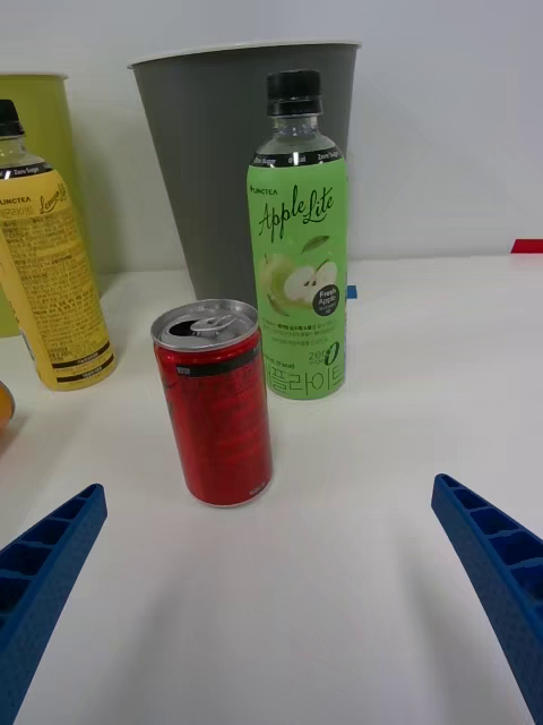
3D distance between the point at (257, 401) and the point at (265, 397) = 11 mm.
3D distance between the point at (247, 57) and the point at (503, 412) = 308 mm.
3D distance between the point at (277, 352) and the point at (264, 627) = 172 mm.
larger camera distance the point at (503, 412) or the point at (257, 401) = The point at (503, 412).
